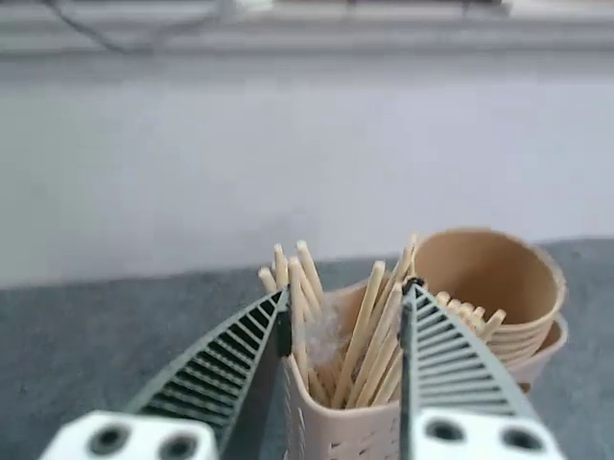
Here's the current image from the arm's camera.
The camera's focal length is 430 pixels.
The estimated depth of the wooden chopsticks located at 369,327 from the camera is 0.235 m.
The spot at pixel 363,264 appears at a camera distance of 0.505 m.
The 3D distance between the spot at pixel 36,422 and the beige basket located at 336,422 comes to 0.284 m.
The distance from the camera to the spot at pixel 302,308 is 0.222 m.
The photo places the beige basket located at 336,422 at a depth of 0.196 m.
